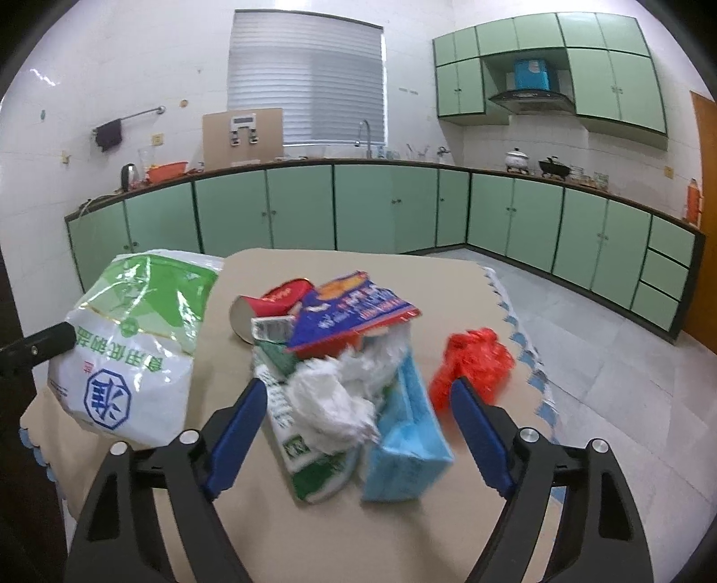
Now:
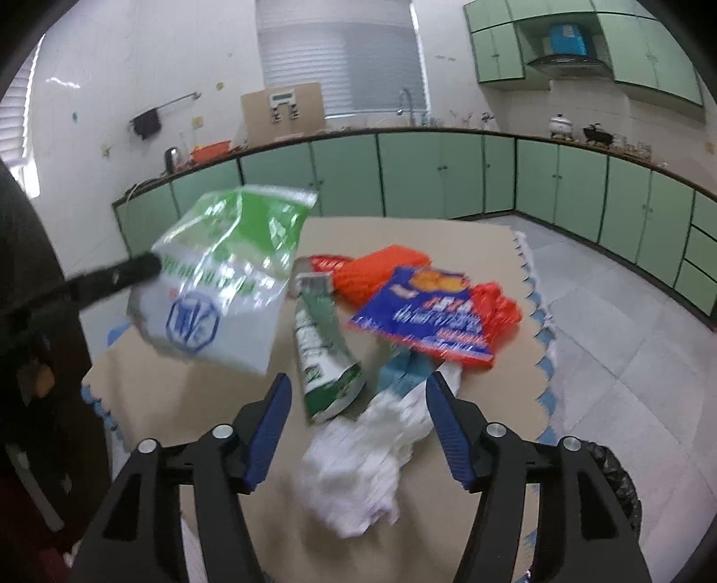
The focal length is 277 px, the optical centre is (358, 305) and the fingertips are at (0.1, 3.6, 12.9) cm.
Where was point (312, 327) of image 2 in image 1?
[278, 387]
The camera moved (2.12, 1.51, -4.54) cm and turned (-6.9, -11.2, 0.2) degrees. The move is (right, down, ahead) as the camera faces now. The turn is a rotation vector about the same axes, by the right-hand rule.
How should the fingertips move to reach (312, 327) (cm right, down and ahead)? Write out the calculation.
In image 1: (278, 387)
Lens distortion: too large to triangulate
Depth ~ 23.9 cm
Right of the camera = (x - centre x) * depth / focal length = (312 - 358) * 23.9 / 277 = -4.0 cm
Down from the camera = (y - centre y) * depth / focal length = (327 - 305) * 23.9 / 277 = 1.9 cm
Offset = (right, down, depth) - fingertips = (-4.0, 1.9, 23.9) - (0.1, 3.6, 12.9) = (-4.1, -1.7, 11.0) cm
Between the fingers? no
